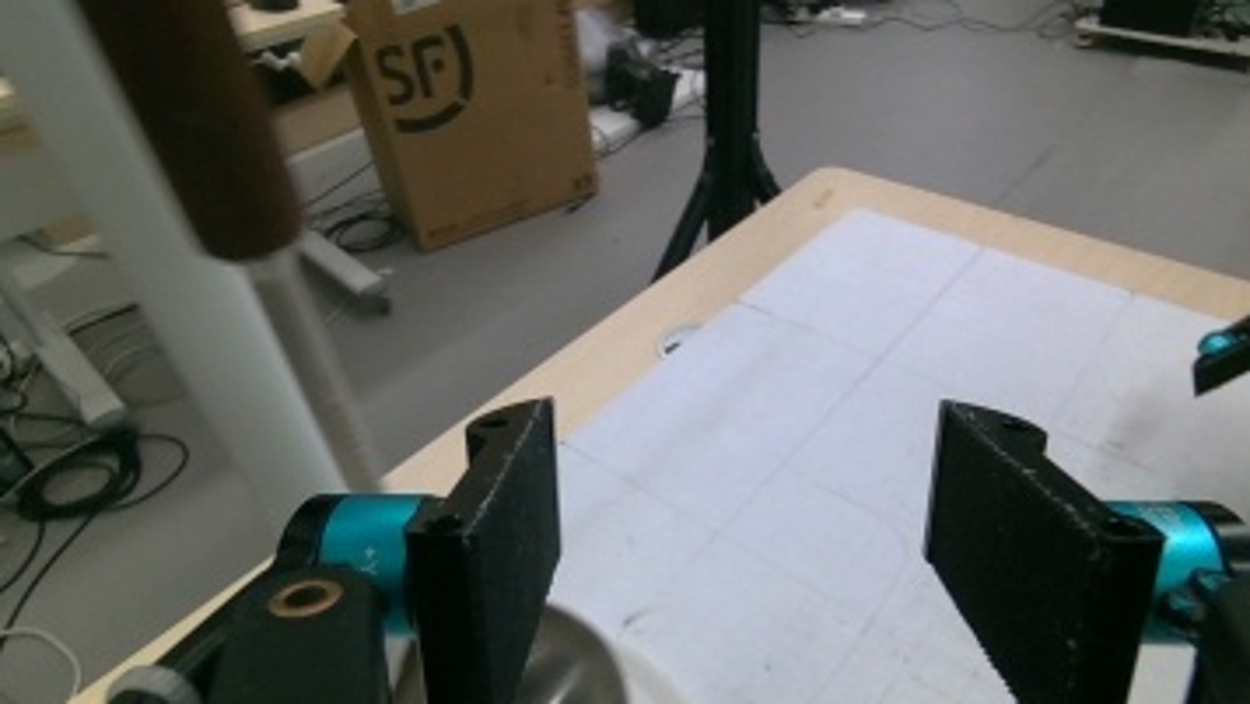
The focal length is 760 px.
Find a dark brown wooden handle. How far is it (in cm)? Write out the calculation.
Pixel: (169, 43)
Edge pixels: (151, 140), (258, 87)
Apparent size = √((258 - 151)² + (140 - 87)²) = 119 px
Physical size ≈ 1.5 cm
Depth = focal length · physical size / apparent size = 760 · 1.5 / 119 = 9.6 cm
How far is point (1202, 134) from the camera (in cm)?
228.8
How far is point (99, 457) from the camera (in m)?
1.466
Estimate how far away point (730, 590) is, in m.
0.420
